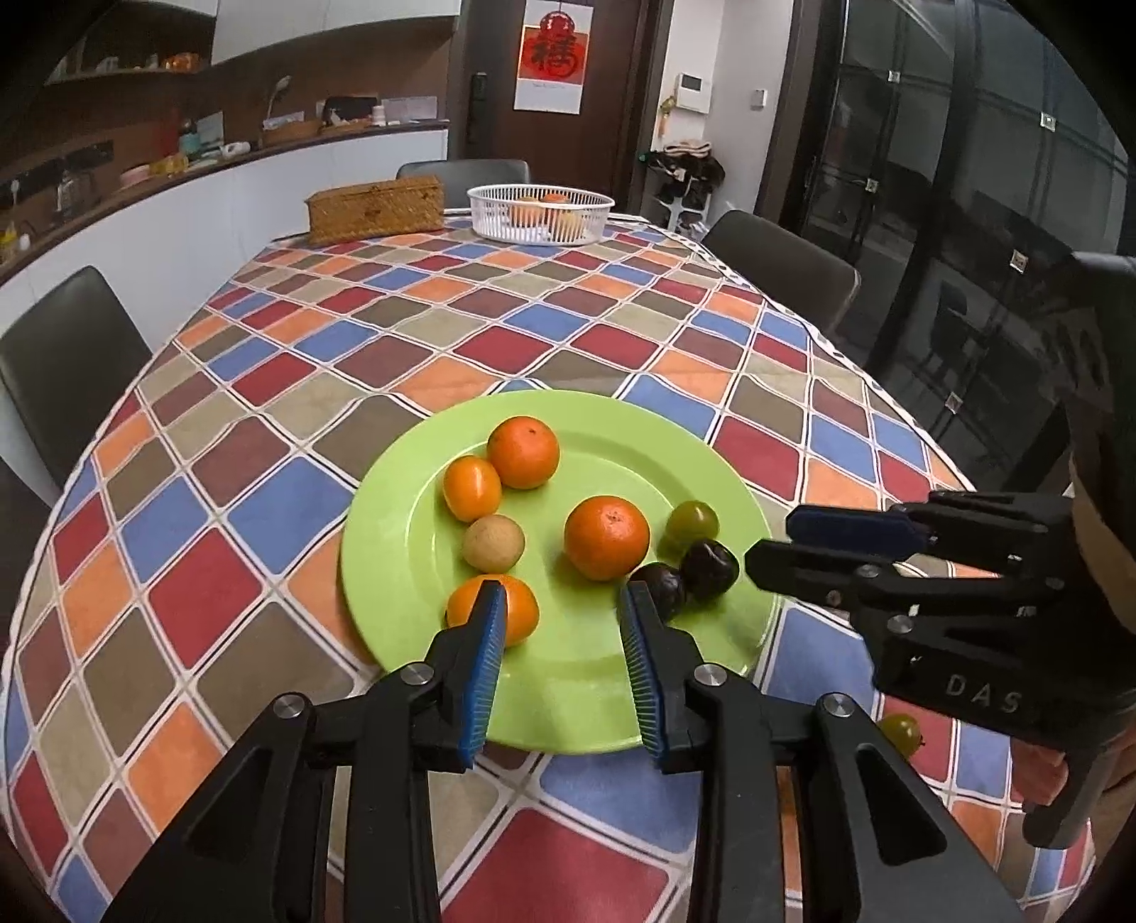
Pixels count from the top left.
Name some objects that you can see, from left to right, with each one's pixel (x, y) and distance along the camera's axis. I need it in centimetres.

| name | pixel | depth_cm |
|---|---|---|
| brown woven box | [414, 204] | 63.2 |
| black chair | [457, 177] | 90.2 |
| orange cherry tomato | [471, 487] | 21.2 |
| orange cherry tomato | [522, 613] | 17.1 |
| white plastic basket | [534, 214] | 60.1 |
| green plate | [565, 689] | 16.2 |
| dark purple grape | [664, 583] | 18.5 |
| dark purple grape | [708, 569] | 18.8 |
| black chair | [816, 284] | 53.3 |

